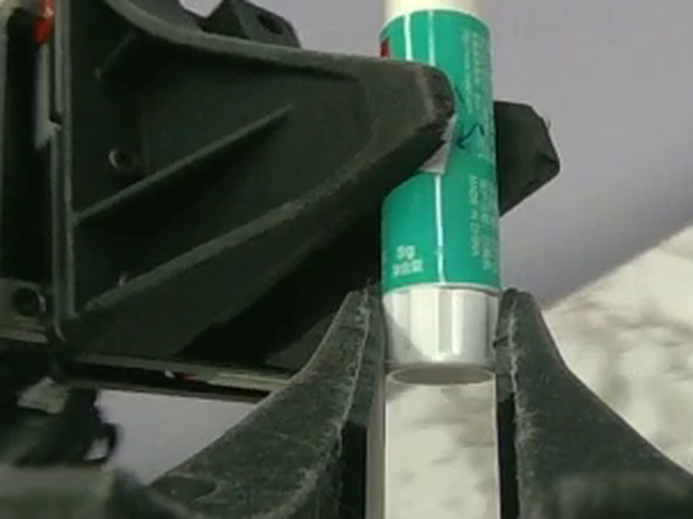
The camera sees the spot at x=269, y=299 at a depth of 18.3cm.
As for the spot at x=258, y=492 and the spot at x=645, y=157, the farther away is the spot at x=645, y=157.
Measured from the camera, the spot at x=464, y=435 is 71.0cm away.
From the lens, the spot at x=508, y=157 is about 14.8cm away.
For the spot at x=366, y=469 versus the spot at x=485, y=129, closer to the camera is the spot at x=366, y=469.
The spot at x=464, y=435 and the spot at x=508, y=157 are 58.7cm apart.
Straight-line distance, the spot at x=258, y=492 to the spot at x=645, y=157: 80.3cm.
